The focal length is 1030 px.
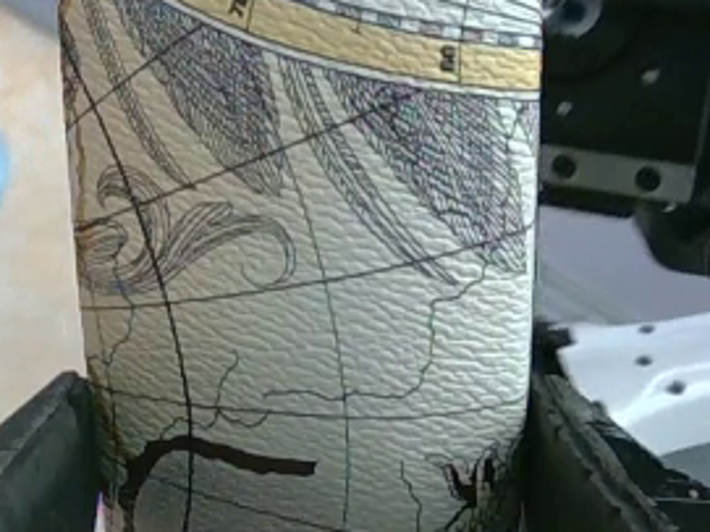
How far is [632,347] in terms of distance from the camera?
1.612ft

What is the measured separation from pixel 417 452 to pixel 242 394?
23mm

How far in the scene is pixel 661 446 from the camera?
0.48 m

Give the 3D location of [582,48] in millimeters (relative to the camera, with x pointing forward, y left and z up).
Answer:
(246, -54, 52)

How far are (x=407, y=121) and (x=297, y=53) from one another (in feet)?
0.05

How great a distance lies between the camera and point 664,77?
24.1 centimetres

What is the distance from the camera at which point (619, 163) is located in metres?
0.24

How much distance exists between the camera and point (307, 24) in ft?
0.38

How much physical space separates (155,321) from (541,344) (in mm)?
390

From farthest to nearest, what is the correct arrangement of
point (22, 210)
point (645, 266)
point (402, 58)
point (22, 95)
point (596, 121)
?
point (645, 266)
point (22, 95)
point (22, 210)
point (596, 121)
point (402, 58)

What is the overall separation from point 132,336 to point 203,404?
0.041 feet

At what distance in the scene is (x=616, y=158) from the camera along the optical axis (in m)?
0.24

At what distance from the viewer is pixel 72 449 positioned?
0.12 metres

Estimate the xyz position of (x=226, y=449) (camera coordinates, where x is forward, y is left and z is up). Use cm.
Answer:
(12.9, 1.6, -2.3)

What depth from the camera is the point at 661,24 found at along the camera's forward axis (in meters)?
0.24

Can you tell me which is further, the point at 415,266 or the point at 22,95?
the point at 22,95

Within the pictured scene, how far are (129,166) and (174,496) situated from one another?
0.04 metres

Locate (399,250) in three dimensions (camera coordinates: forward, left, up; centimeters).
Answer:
(12.1, -0.5, 0.2)

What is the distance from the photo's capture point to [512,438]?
13.3cm

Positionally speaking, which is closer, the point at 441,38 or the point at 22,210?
the point at 441,38

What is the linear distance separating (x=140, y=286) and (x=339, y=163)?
3.0 cm

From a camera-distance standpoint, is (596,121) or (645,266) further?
(645,266)

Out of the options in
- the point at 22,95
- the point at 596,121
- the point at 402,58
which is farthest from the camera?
the point at 22,95
